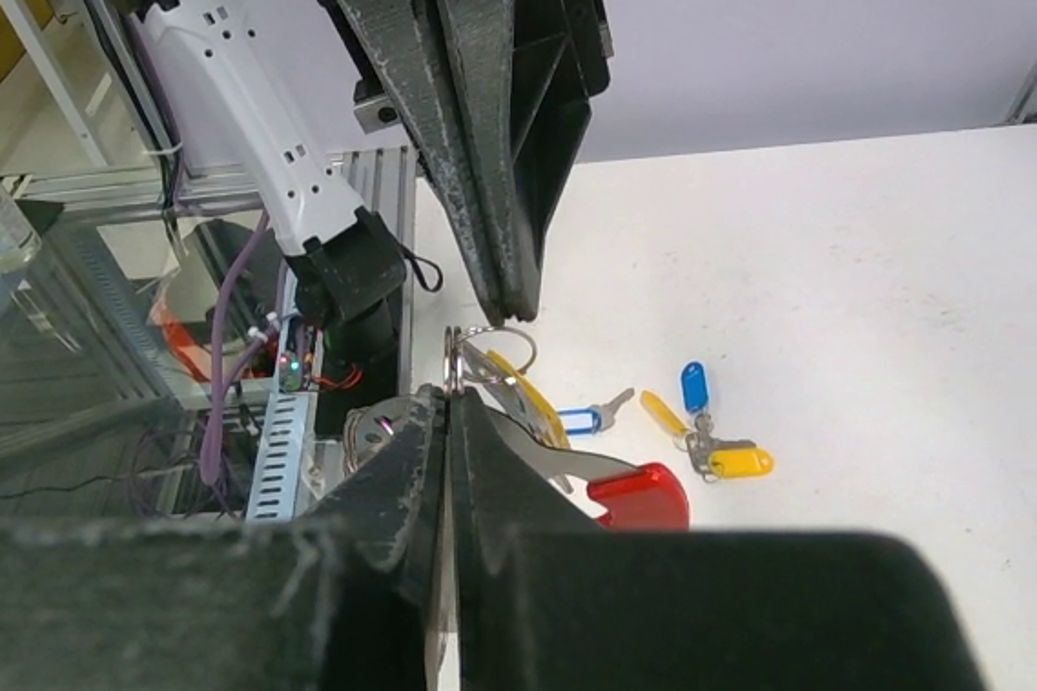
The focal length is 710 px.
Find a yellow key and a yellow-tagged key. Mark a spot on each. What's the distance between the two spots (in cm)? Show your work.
Yellow key: at (649, 402), depth ≈ 57.9 cm
Yellow-tagged key: at (731, 462), depth ≈ 53.3 cm
Difference across the image ≈ 6.4 cm
Depth difference = 57.9 - 53.3 = 4.6 cm
Straight-line distance = sqrt(difference across the image^2 + depth difference^2) = sqrt(6.4^2 + 4.6^2) = 7.9 cm
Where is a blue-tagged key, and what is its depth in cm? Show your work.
Position in the image: (695, 389)
Edge pixels: (690, 363), (698, 412)
Apparent size = sqrt((698 - 690)^2 + (412 - 363)^2) = 50 px
True size ≈ 4.2 cm
Depth = focal length * true size / apparent size = 710 * 4.2 / 50 = 59.6 cm
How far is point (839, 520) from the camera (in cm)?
50.3
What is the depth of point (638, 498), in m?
0.17
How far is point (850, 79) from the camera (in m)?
0.80
